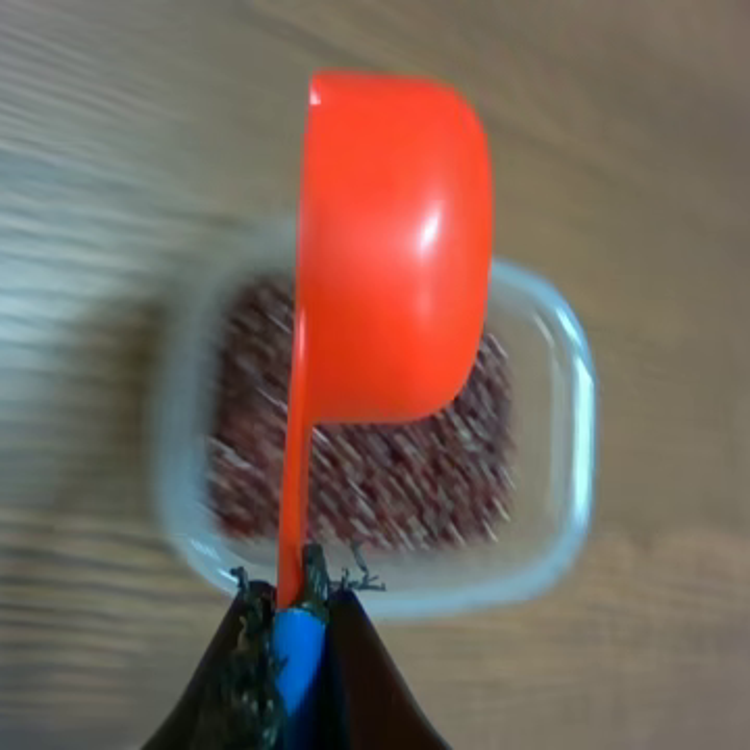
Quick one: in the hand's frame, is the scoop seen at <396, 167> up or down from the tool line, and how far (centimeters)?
You'd move 5.6 centimeters up.
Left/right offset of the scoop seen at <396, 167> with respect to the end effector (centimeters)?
That's 1.3 centimeters right.
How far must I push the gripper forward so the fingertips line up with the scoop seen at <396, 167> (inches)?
About 1.5 inches.
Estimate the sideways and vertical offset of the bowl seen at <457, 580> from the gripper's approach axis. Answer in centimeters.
It's 4.6 centimeters right and 8.5 centimeters down in the gripper's frame.
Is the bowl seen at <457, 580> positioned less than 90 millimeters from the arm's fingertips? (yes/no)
no
